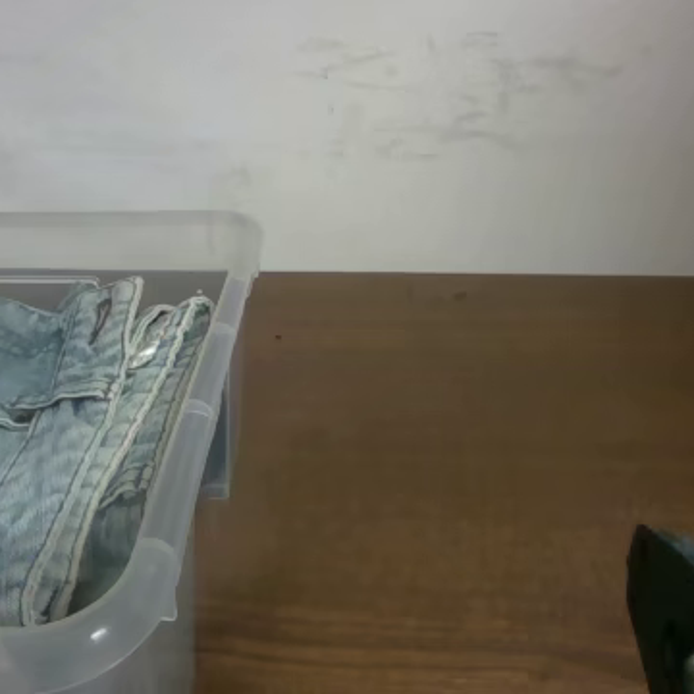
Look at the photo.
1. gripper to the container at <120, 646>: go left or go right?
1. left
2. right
1. left
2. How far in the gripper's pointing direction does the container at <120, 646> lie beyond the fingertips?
17 millimeters
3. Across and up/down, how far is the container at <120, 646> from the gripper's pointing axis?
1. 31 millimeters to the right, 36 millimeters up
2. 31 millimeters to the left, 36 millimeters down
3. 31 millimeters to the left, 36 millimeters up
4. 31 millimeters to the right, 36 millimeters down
2. 31 millimeters to the left, 36 millimeters down
